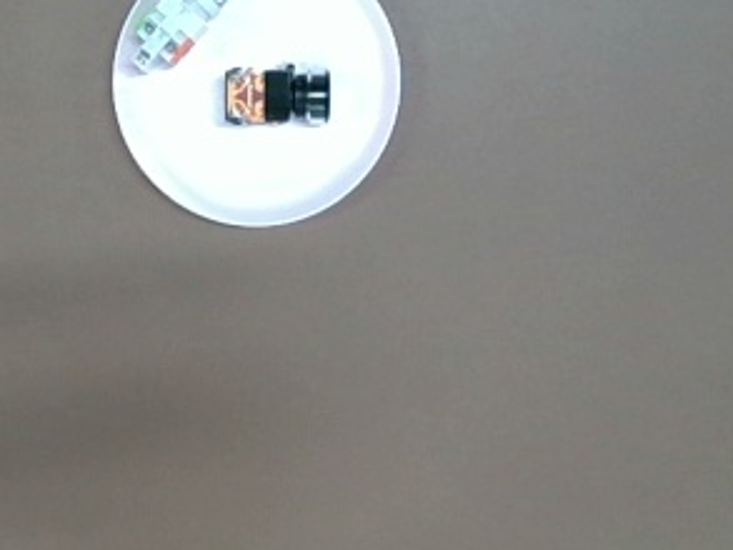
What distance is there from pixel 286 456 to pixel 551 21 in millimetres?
341

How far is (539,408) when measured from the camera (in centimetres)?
68.8

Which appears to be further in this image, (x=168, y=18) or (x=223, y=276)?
(x=223, y=276)

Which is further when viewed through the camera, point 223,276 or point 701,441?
point 701,441

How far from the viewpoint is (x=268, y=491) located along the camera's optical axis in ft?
2.22

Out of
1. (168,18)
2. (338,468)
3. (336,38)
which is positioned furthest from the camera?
(338,468)

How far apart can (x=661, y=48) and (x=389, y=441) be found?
0.32 metres

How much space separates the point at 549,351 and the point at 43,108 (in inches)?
14.87

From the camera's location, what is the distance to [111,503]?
26.27 inches

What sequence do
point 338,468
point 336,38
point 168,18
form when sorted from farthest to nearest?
1. point 338,468
2. point 336,38
3. point 168,18

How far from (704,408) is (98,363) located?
1.370 ft

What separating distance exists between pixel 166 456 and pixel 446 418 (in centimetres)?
19.6

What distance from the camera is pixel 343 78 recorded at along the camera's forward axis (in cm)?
63.1

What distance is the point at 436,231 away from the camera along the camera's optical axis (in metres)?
0.66

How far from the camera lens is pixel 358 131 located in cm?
63.7

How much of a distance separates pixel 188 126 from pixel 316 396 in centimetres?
20.3

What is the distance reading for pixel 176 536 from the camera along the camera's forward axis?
0.68 meters

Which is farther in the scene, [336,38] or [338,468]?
[338,468]

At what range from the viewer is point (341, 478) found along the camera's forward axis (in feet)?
2.24

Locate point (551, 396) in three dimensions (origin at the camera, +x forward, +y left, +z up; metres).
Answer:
(0.687, -0.124, -0.083)

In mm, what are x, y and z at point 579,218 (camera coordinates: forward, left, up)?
(668, -140, 38)

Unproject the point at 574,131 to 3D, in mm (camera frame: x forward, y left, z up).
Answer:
(657, -135, 95)

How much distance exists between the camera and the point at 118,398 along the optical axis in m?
0.66
